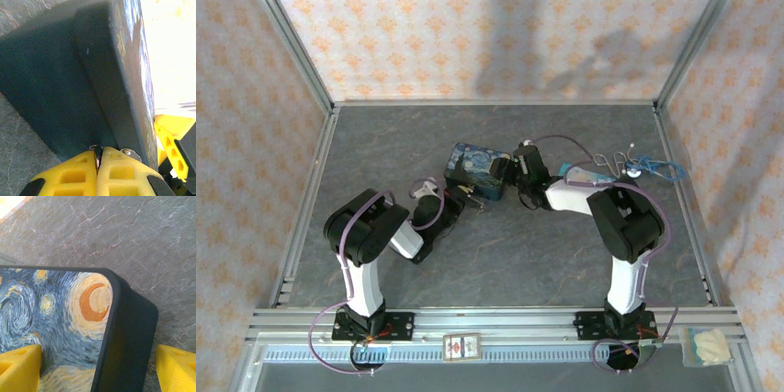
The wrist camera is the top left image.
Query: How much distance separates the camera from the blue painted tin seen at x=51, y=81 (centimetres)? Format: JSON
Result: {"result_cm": 7.7}
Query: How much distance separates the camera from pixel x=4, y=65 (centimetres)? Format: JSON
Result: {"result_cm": 7.9}
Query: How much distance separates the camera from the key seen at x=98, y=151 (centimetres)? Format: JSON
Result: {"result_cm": 8.7}
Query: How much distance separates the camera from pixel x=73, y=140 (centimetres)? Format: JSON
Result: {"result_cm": 10.6}
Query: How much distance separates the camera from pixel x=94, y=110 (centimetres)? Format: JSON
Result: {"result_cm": 8.1}
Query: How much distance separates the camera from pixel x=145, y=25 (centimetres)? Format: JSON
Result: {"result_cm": 46.8}
